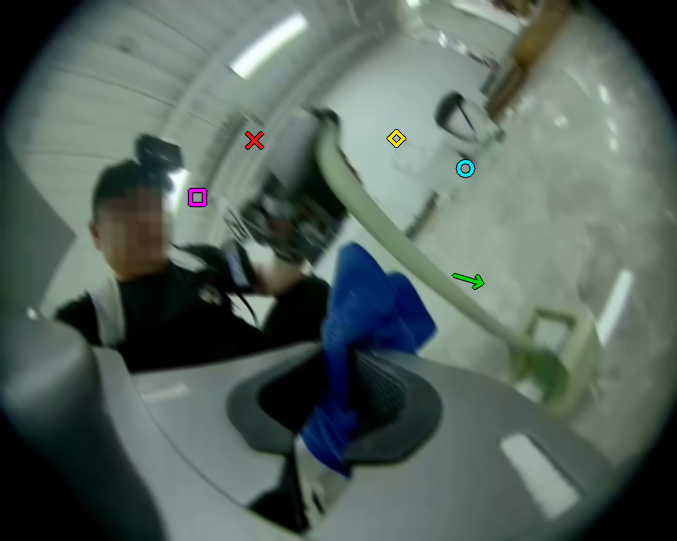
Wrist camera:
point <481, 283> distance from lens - 0.35 meters
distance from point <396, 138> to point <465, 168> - 1.24 meters
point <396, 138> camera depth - 1.83 meters
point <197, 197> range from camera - 2.02 meters
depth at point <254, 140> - 1.85 meters
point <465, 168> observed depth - 1.06 meters
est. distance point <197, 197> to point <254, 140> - 1.32 meters
